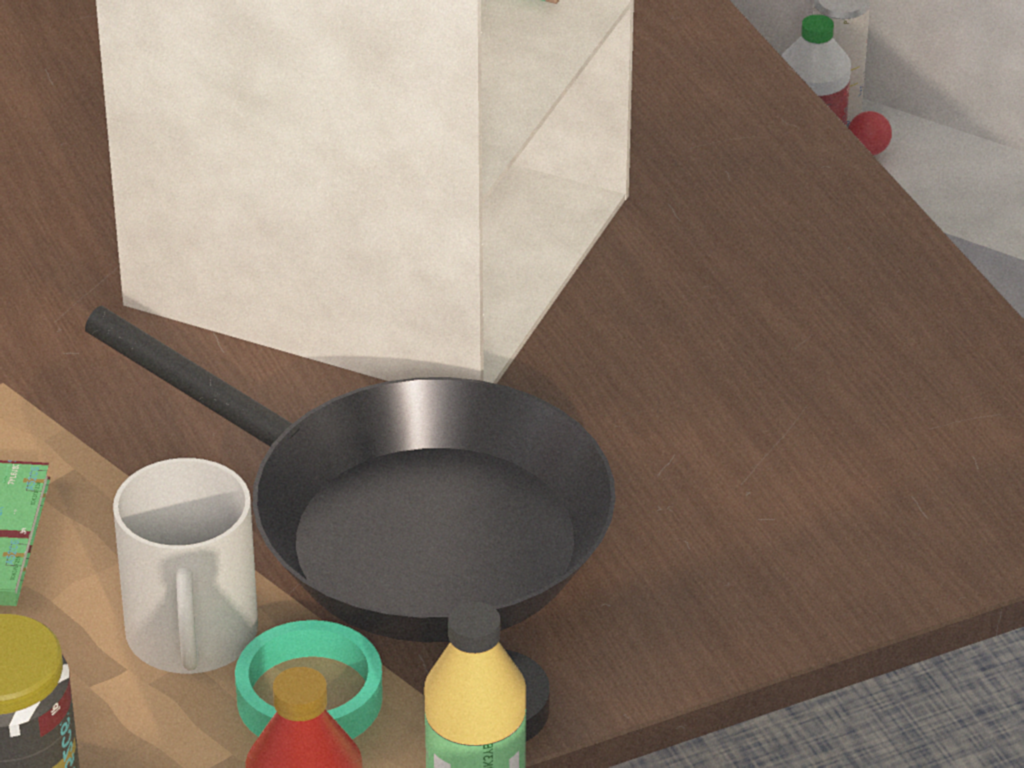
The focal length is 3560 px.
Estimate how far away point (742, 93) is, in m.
2.782
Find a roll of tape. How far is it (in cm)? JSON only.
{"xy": [310, 645], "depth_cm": 229.0}
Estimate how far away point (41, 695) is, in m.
2.066
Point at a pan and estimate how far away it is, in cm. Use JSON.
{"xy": [411, 492], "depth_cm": 241.4}
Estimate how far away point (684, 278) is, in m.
2.601
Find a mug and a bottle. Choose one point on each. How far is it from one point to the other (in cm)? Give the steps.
Mug: at (186, 565), depth ≈ 222.5 cm
Bottle: at (475, 697), depth ≈ 206.9 cm
Offset in the image plane ≈ 19.5 cm
Depth offset = 222.5 − 206.9 = 15.6 cm
Total distance = √(offset in the image plane² + depth offset²) = √(19.5² + 15.6²) = 25.0 cm
